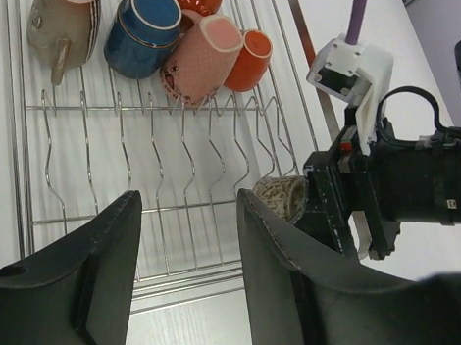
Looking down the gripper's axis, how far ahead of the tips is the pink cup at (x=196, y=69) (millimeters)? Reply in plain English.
The axial distance from the jaws to the pink cup at (x=196, y=69) is 221 mm.
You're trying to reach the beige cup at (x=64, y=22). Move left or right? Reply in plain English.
To bring the tool in line with the beige cup at (x=64, y=22), nudge it left.
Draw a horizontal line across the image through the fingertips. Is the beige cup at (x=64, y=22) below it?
No.
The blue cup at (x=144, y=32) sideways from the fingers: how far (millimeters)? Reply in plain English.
Laterally, the blue cup at (x=144, y=32) lies away from the gripper tips by 41 mm left.
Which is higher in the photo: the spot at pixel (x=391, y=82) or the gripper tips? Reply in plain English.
The spot at pixel (x=391, y=82) is higher in the photo.
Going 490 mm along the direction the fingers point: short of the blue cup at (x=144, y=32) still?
no
